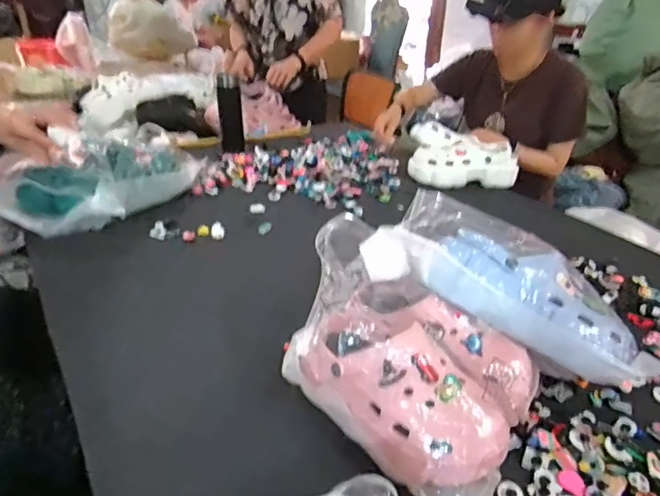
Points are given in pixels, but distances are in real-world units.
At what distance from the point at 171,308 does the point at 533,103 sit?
3.510 feet

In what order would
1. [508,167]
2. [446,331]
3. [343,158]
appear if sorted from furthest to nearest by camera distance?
[343,158], [508,167], [446,331]

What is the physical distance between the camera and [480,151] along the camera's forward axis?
1.166 m

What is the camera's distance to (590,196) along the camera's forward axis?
2.487 metres

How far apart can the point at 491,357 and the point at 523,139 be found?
39.03 inches

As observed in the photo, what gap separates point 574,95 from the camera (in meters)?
1.223

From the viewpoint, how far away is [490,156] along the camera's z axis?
1160 mm

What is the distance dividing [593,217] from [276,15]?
138.7 cm

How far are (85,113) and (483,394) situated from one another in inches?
61.76

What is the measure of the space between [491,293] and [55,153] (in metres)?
0.896

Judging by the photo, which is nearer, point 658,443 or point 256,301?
point 658,443

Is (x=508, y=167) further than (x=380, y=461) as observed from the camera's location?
Yes

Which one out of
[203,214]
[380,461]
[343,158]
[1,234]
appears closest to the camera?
[380,461]

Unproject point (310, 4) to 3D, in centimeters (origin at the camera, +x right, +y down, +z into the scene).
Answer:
(-7.1, -93.2, 186.1)

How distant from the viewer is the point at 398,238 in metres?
0.561

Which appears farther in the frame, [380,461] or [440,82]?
[440,82]

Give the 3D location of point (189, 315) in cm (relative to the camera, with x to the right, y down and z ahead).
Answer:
(-24.0, 11.7, 85.6)

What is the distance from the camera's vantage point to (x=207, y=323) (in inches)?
33.37

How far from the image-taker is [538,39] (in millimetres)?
1239

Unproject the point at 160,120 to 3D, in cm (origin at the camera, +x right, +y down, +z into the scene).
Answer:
(-51.8, -39.2, 153.4)

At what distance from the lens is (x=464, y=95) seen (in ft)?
4.850

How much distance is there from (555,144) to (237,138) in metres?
0.886

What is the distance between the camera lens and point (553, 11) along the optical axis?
1.194m
